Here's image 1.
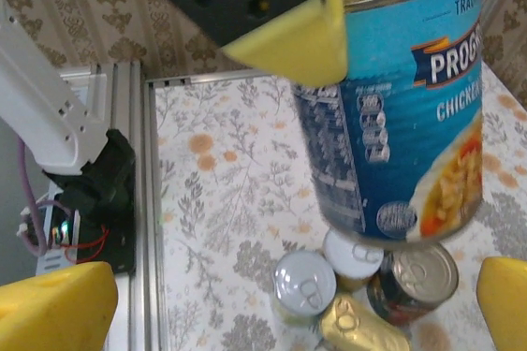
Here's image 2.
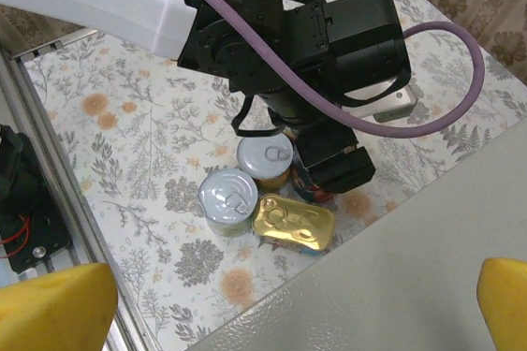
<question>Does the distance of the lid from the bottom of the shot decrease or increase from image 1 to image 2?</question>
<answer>Increase</answer>
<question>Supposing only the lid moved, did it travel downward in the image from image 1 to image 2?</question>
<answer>No</answer>
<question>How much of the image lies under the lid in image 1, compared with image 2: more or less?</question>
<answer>Less</answer>
